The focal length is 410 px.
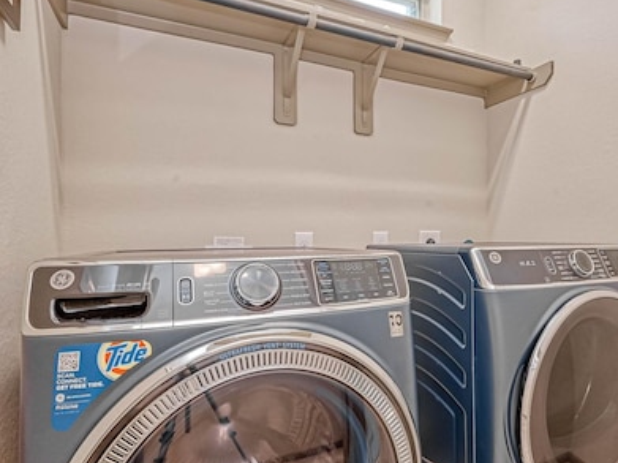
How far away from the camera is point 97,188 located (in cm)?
145

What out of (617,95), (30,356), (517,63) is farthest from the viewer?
(517,63)

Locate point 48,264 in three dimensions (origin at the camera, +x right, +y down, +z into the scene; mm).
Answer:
(-390, 52, 689)

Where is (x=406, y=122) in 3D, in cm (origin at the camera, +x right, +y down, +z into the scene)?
(46, -49, 181)

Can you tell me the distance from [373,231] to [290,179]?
0.42 meters

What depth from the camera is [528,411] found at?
2.89ft

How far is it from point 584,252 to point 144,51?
5.09ft

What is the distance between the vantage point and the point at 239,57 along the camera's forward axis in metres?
1.59

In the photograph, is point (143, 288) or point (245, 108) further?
point (245, 108)

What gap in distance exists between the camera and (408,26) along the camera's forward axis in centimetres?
178

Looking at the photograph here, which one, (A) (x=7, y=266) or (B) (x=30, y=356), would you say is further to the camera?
(A) (x=7, y=266)

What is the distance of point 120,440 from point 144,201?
98cm

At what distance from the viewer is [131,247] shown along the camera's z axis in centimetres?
147

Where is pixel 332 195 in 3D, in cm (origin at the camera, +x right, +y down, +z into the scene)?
(11, -15, 168)

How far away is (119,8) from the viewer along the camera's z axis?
1463 mm

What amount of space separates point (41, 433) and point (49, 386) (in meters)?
0.07

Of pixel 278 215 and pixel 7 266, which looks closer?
pixel 7 266

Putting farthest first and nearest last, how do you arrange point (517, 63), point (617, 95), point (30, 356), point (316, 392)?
1. point (517, 63)
2. point (617, 95)
3. point (316, 392)
4. point (30, 356)

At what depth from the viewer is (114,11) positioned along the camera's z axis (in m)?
1.47

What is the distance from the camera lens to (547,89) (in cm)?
154

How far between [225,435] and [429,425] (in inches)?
24.8

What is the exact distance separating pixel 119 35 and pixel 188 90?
0.86 ft

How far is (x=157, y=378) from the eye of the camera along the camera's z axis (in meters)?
0.65
